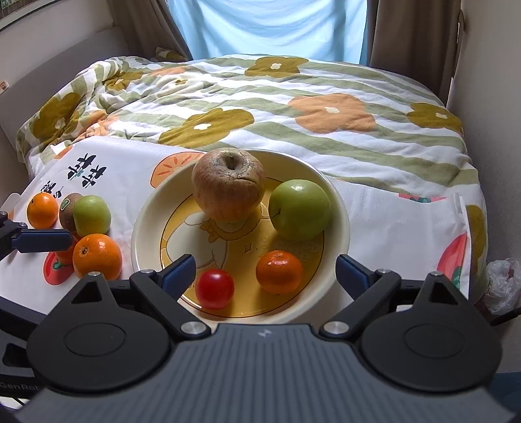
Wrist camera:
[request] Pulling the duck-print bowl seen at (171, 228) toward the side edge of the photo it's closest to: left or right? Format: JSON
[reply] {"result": "left"}
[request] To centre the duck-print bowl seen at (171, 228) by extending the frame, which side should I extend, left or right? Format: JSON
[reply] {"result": "left"}
